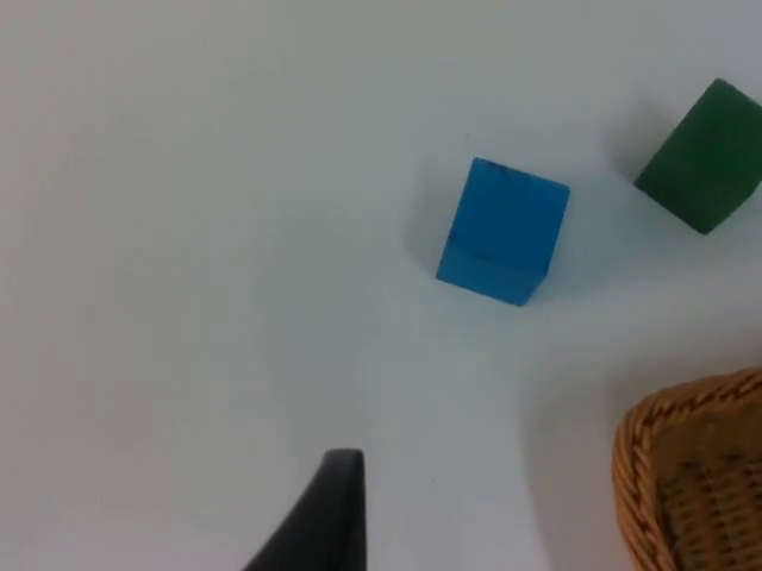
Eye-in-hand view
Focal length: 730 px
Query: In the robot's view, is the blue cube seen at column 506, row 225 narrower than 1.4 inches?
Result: No
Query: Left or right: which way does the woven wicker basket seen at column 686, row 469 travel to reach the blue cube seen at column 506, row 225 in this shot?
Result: Left
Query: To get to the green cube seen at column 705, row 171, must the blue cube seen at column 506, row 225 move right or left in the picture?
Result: Right
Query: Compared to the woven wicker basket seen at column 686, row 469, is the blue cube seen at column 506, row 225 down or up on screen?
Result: Up
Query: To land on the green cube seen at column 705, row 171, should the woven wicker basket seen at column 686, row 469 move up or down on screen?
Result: Up
